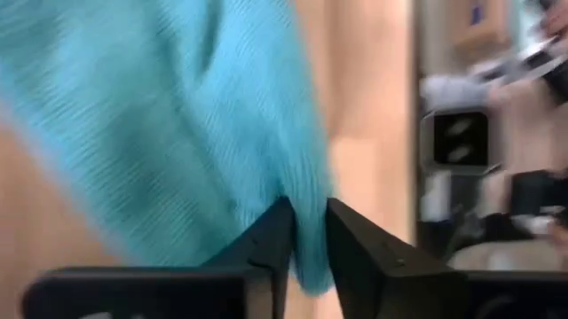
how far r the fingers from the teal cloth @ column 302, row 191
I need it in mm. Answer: 13
